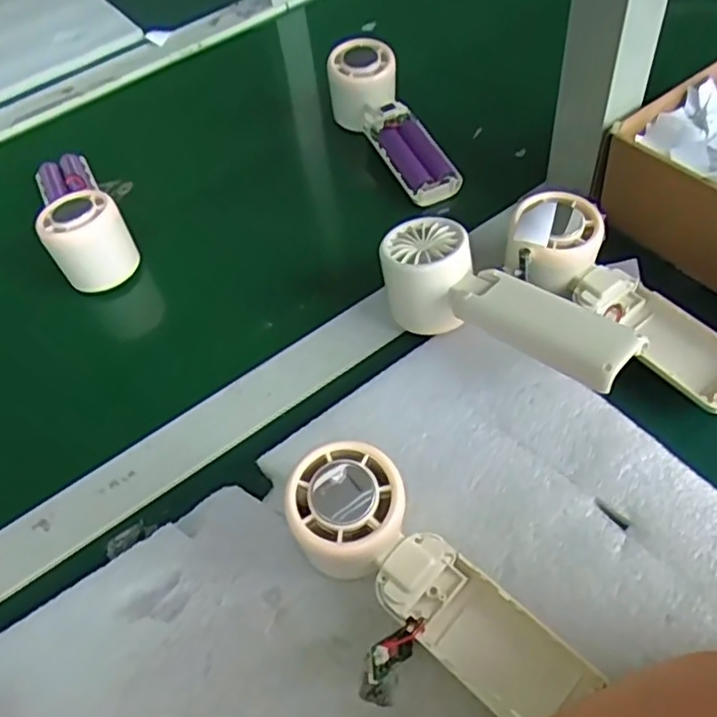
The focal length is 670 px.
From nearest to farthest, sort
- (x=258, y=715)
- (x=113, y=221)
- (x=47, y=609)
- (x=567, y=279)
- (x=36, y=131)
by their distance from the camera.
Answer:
(x=258, y=715) < (x=47, y=609) < (x=567, y=279) < (x=113, y=221) < (x=36, y=131)

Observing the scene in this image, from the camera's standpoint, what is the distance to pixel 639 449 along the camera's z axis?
35.8 centimetres

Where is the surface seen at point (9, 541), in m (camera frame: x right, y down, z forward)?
(-0.198, 0.104, 0.381)

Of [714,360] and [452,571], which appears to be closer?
[452,571]

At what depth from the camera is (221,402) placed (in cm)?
42.2

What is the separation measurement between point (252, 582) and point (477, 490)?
0.127 m

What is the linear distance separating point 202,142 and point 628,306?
0.610 m

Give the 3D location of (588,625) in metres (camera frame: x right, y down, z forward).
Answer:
(0.107, 0.124, 0.312)

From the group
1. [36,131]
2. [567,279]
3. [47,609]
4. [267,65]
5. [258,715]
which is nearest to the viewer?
[258,715]

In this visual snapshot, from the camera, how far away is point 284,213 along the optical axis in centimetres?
89.3

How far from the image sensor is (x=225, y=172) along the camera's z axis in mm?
865

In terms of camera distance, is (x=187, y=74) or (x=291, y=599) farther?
(x=187, y=74)

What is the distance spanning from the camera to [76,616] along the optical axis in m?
0.344

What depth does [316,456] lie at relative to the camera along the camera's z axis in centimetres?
32.1

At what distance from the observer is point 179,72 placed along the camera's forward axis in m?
0.784

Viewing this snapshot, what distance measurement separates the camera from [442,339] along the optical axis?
42.0 cm

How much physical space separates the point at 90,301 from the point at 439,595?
0.349 m

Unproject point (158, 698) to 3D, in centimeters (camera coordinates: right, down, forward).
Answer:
(-9.5, 16.1, 31.8)

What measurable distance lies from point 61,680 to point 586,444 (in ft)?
0.958

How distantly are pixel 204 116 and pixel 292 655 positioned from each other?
68.2 centimetres

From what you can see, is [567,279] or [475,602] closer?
[475,602]

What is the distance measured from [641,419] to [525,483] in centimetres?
7.5

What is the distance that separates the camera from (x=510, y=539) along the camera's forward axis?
34.2 centimetres
